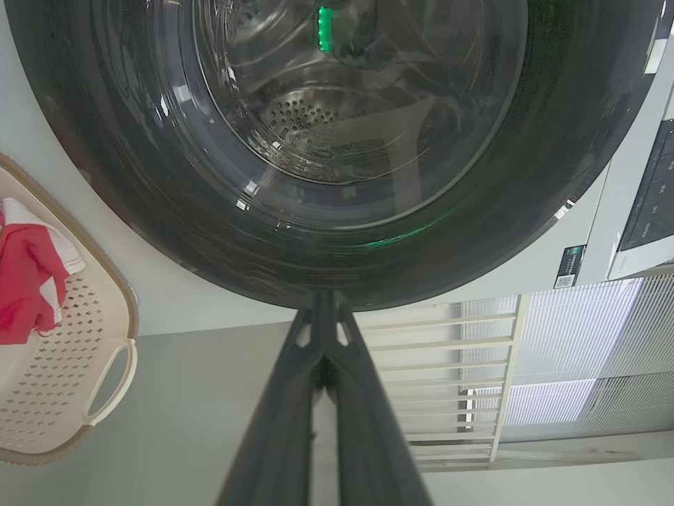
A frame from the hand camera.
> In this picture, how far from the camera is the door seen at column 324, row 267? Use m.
0.374 m
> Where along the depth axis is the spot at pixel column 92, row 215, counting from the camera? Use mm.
383 mm
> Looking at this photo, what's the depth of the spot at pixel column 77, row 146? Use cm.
29.2 cm
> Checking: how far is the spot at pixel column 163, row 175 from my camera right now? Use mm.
319 mm
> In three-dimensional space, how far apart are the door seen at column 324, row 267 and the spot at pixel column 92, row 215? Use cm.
27.7 cm
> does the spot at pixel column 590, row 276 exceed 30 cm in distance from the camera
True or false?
true
